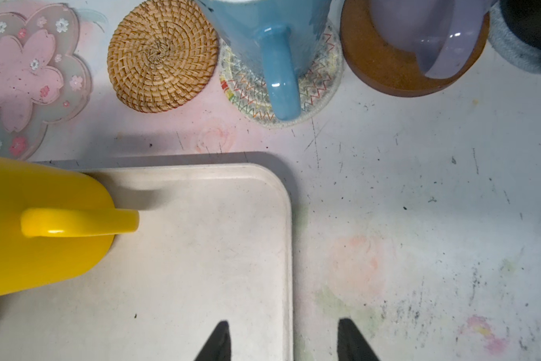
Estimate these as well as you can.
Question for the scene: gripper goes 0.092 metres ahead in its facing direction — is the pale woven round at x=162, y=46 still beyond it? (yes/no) Yes.
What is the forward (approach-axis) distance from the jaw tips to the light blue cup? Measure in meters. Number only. 0.083
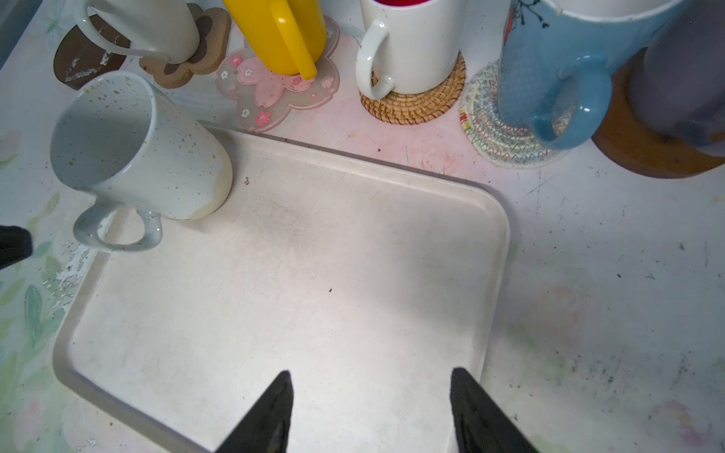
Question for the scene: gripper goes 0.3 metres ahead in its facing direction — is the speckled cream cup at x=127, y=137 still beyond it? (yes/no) No.
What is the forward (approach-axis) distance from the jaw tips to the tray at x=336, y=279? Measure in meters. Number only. 0.125
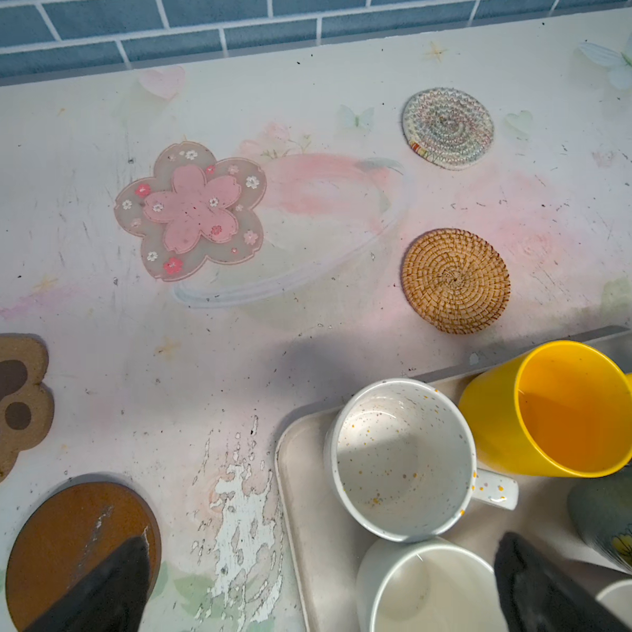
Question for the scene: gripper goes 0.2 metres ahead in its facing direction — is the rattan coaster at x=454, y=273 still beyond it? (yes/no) Yes.
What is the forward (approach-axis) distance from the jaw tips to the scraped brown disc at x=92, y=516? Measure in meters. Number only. 0.124
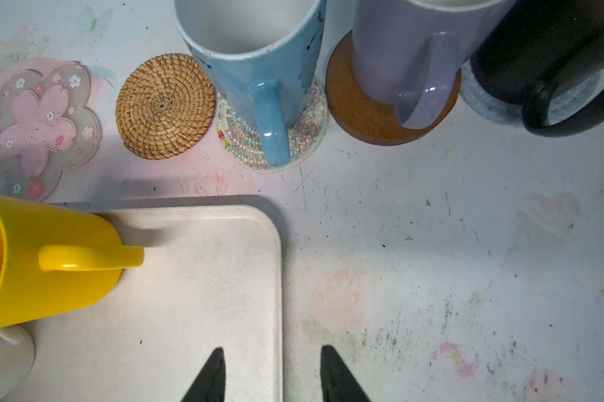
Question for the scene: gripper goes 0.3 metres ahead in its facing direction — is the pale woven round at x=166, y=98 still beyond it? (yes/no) No.
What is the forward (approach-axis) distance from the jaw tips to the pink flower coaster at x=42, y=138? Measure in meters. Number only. 0.216
